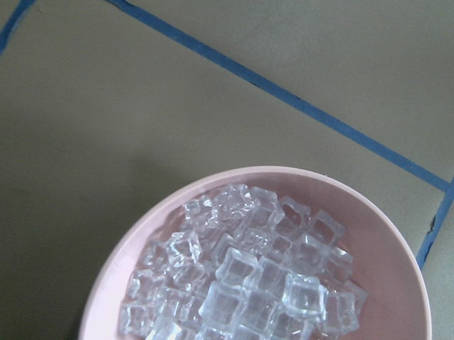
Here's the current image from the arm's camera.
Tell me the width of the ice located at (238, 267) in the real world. 22 mm
